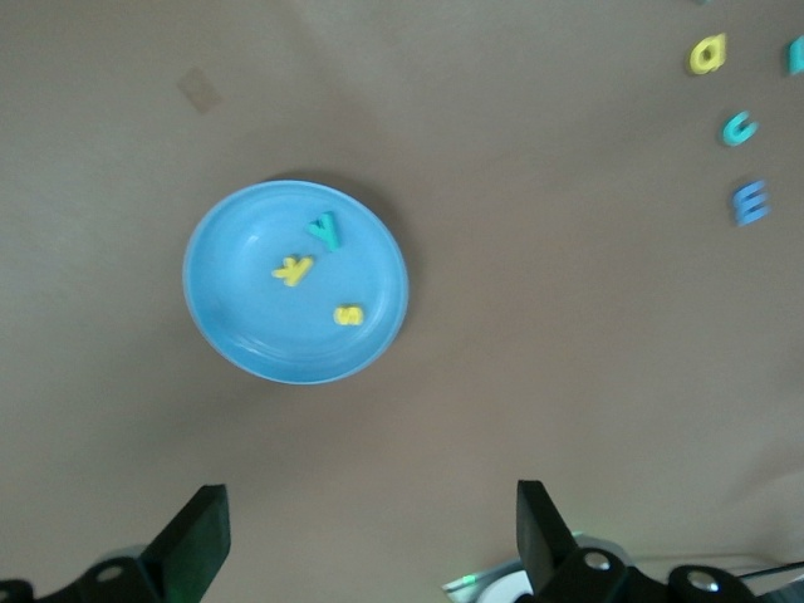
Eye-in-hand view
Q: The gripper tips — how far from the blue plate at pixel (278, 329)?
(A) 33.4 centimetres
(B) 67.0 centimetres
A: A
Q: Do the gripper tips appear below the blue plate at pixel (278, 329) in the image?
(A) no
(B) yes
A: B
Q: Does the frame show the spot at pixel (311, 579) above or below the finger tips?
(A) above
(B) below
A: B
